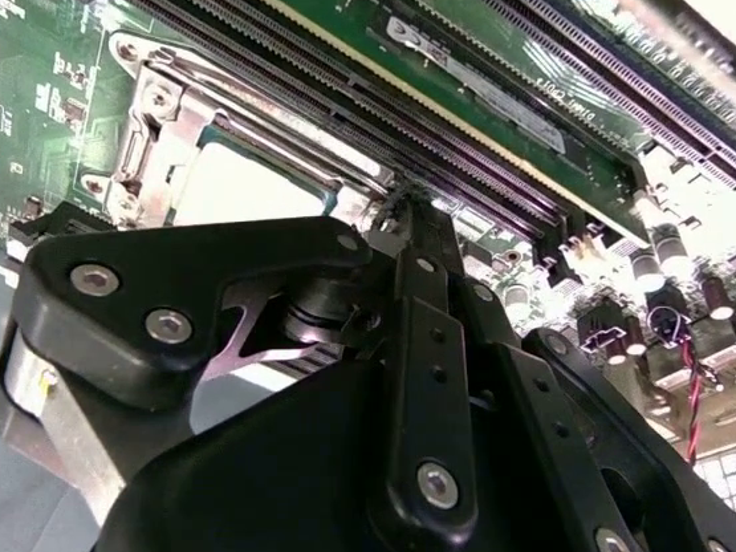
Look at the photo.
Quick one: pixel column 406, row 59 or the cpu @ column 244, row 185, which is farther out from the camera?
the cpu @ column 244, row 185

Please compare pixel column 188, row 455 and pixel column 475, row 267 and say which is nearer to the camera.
pixel column 188, row 455

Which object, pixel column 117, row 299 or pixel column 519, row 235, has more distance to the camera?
pixel column 519, row 235

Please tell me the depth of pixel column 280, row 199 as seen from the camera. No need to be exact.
16 cm

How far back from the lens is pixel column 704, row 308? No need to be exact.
17 cm

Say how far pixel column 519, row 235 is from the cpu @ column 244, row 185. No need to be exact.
8 cm

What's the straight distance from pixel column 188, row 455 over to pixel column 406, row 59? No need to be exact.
8 cm

